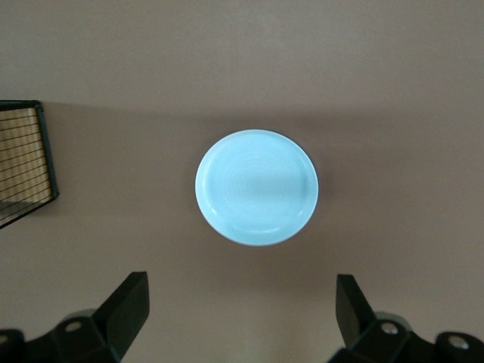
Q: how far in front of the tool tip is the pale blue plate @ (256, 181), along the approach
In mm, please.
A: 332
